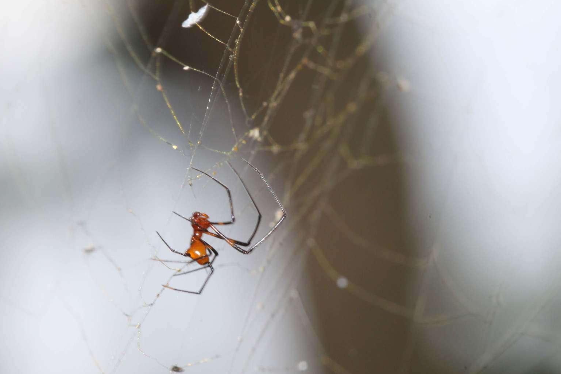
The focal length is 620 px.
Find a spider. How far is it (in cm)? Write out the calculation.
Location: (211, 230)
Endpoints: (166, 286), (267, 182)
Size in pixels = √((267 − 166)² + (286 − 182)²) = 145 px
True size ≈ 1.1 cm
Distance = focal length × true size ÷ size in pixels = 620 × 1.1 ÷ 145 = 4.7 cm
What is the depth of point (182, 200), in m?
0.048
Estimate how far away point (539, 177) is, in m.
0.060
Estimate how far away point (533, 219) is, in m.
0.062
